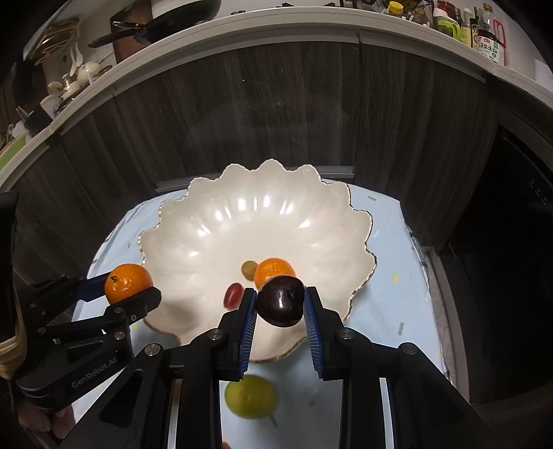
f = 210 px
Operator: Which sits in front relative to the camera, point (255,249) or the dark plum? Answer "absent" if you can't see it.
Robot: dark plum
Operator: Locate the lime with one point. Answer "absent" if you can't see it.
Robot: (251,397)
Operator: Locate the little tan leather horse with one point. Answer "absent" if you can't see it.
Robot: absent
Operator: i need the depth for point (309,112)
Use millimetres. Digits only.
Robot: 398
Operator: dist point (341,122) to point (305,278)? Use millimetres. Digits only.
Robot: 357
